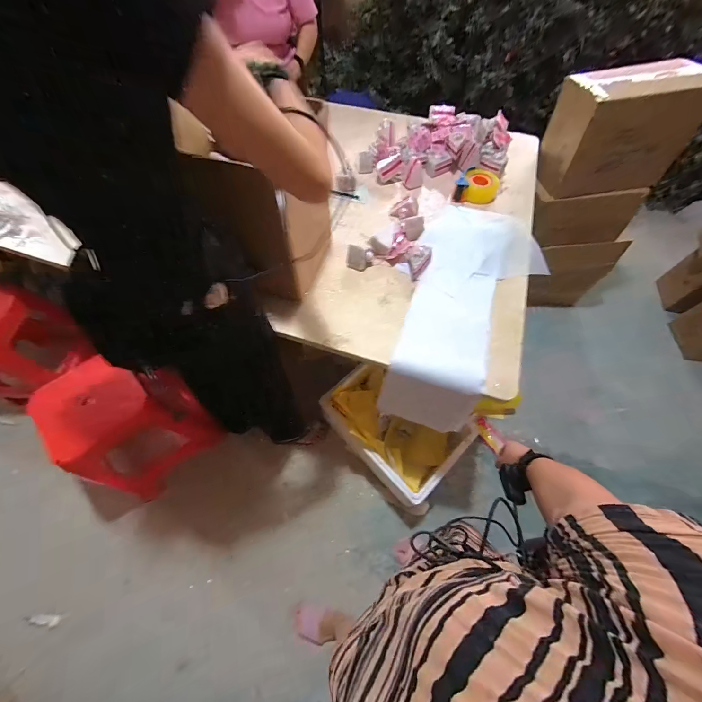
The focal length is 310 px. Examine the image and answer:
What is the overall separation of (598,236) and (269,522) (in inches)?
74.30

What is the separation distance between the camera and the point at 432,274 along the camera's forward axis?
863 mm

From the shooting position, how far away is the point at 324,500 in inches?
50.33

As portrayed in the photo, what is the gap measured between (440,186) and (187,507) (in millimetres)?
1582

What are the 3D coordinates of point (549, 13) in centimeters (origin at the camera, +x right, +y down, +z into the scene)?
(115.8, -196.7, 178.1)

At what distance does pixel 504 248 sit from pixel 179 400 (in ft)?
4.083

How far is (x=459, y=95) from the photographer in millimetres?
2040

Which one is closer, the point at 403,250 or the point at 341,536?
the point at 403,250

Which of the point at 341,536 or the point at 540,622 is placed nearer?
the point at 540,622

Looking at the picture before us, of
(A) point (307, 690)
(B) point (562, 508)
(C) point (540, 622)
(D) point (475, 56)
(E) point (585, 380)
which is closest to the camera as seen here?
(C) point (540, 622)

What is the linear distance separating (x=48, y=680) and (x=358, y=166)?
2040mm

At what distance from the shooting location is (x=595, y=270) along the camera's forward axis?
1.468 metres

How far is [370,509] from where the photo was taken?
4.071ft

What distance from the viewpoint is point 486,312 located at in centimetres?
78.4

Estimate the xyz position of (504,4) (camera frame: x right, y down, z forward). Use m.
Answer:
(0.867, -1.953, 1.717)

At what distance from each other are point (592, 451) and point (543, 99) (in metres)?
2.234

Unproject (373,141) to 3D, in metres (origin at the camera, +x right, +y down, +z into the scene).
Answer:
(0.083, -0.761, 1.106)

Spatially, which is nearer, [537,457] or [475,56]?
[537,457]

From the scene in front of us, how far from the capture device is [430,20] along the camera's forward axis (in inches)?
77.46

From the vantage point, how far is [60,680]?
1012 millimetres

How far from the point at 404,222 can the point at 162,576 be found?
1.535m

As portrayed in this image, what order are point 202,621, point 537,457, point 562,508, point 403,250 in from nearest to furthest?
point 562,508 → point 537,457 → point 403,250 → point 202,621

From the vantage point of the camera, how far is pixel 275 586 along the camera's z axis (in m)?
1.181
